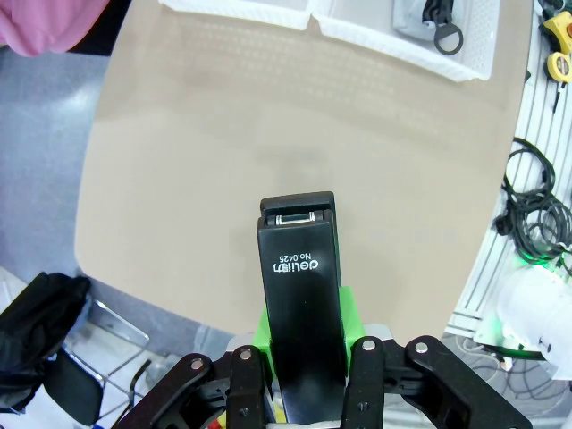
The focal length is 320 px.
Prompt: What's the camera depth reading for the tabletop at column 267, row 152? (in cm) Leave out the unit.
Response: 40.5

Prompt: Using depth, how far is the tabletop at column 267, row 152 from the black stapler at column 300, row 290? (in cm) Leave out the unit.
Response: 31.3

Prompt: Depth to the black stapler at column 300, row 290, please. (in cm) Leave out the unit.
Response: 11.4

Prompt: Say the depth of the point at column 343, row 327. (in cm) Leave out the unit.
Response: 12.0

